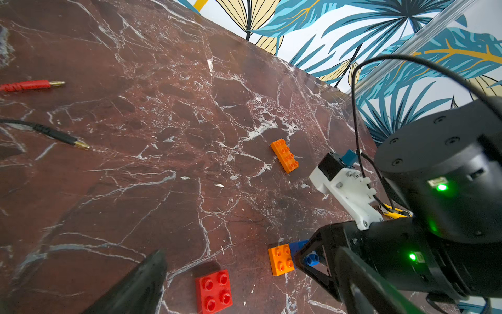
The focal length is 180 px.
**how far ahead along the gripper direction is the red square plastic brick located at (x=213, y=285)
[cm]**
4.3 centimeters

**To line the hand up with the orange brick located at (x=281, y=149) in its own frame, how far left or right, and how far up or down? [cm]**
Right by 6.2 centimeters and down by 5.7 centimeters

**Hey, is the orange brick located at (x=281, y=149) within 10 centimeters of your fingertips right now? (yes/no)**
No

